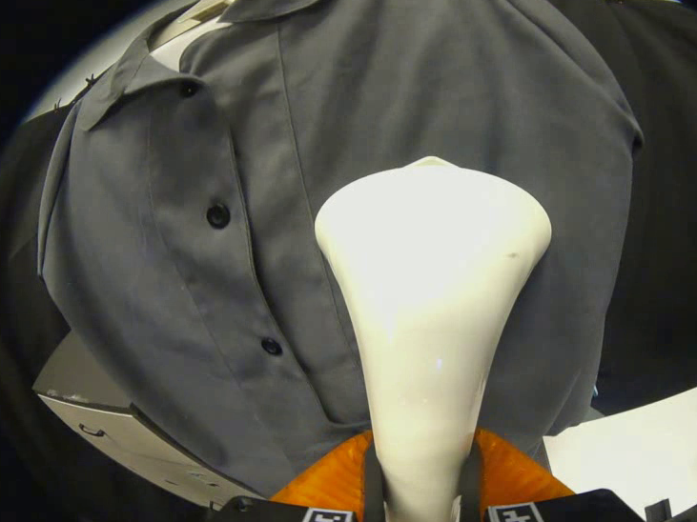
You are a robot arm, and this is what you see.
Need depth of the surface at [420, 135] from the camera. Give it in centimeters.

15.1

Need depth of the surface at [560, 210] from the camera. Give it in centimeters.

14.3

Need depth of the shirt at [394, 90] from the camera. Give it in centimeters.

14.3

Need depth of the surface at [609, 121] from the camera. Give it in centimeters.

11.4

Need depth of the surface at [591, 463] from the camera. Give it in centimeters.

37.7

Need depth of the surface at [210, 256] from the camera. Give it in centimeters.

18.2

